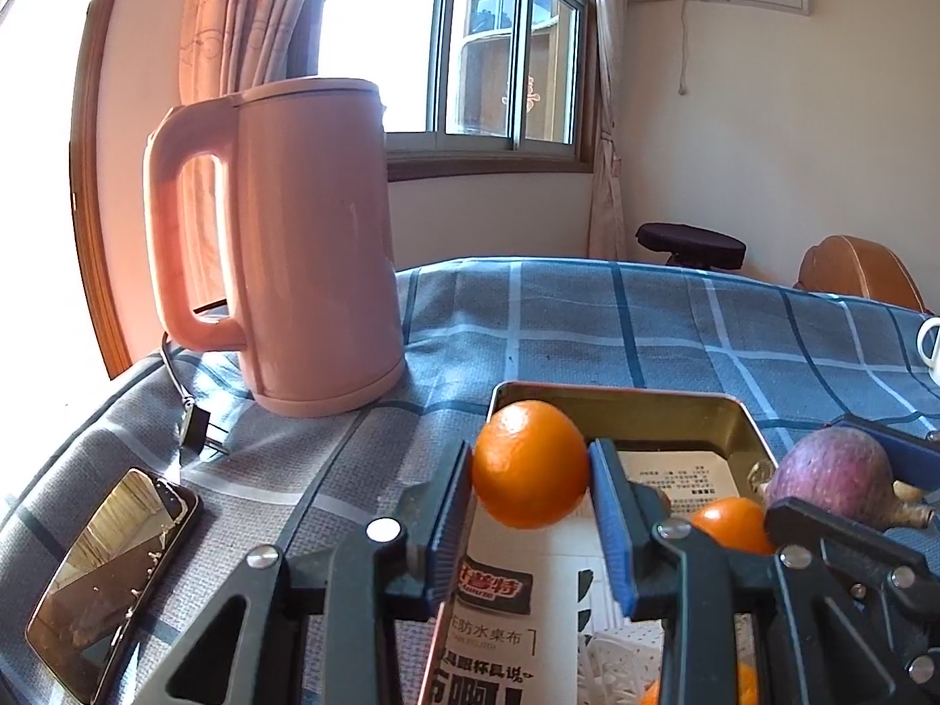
First claim: the pink kettle at 313,324 is nearer the camera than the orange at 531,462. Second claim: the orange at 531,462 is nearer the camera than the pink kettle at 313,324. Which is true, the first claim or the second claim?
=> the second claim
If a tool sweeps the pink kettle at 313,324 leftward in the camera image, does the pink kettle at 313,324 get closer to the orange at 531,462?
=> no
If a robot misplaced the orange at 531,462 onto the pink kettle at 313,324's location, which direction in the image fixes it, left or right?
=> right
A list sorted from nearest to farthest from the camera puts the orange at 531,462 before the pink kettle at 313,324. Is that order correct or wrong?
=> correct
